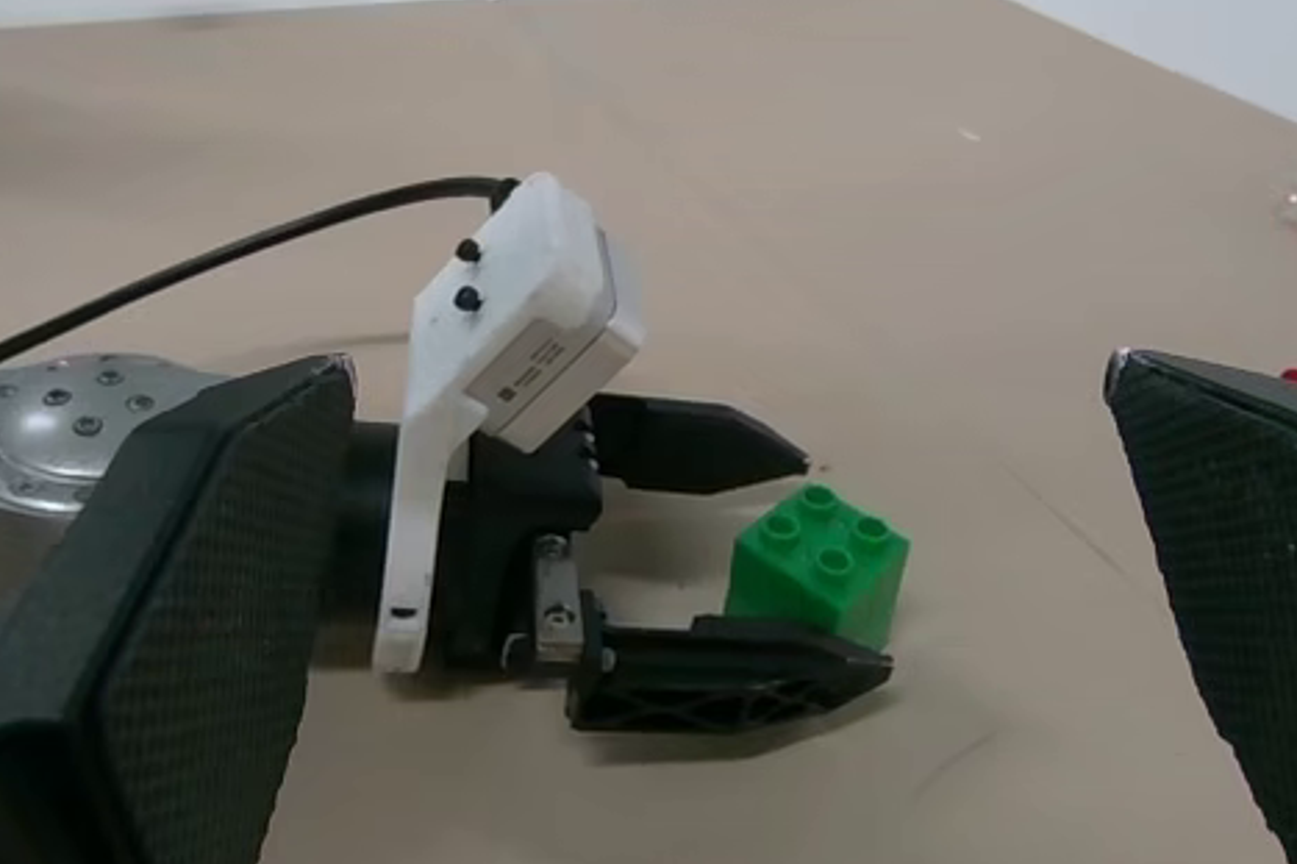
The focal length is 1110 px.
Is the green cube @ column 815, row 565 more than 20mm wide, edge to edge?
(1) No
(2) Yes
(2)
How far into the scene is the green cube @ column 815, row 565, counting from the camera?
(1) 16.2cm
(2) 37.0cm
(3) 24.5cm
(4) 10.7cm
(3)
